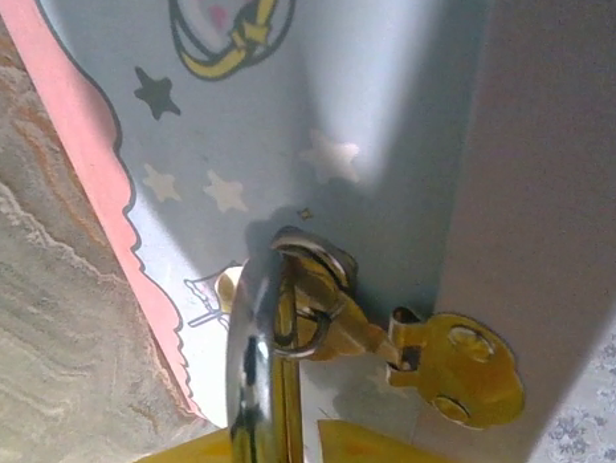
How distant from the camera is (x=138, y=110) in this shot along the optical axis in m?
0.069

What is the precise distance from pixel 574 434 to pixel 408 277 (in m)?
0.629

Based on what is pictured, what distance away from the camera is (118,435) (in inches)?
4.46

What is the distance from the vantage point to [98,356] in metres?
0.100

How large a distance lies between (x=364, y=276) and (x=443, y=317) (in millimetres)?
11

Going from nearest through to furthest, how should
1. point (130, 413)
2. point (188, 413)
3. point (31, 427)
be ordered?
point (31, 427) → point (130, 413) → point (188, 413)

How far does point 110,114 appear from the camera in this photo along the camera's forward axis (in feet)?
0.234

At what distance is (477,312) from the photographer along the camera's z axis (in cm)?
6.4

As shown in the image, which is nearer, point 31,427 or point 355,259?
point 355,259

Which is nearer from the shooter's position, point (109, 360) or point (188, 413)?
point (109, 360)

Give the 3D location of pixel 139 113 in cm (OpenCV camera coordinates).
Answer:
(-2.3, -1.6, 6.9)

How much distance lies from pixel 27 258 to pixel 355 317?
51mm

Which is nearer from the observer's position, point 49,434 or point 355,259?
point 355,259

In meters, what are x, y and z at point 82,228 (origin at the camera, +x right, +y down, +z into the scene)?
(-0.038, 0.000, 0.086)

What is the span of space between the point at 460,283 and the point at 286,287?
0.073 feet

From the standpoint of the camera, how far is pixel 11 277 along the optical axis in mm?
77

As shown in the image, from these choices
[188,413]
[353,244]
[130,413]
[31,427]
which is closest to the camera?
[353,244]

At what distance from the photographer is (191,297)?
0.318ft

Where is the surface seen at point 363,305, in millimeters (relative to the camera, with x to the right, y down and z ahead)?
(8, 10, 73)

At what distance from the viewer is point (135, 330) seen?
0.353ft

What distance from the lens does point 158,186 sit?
7.8 cm
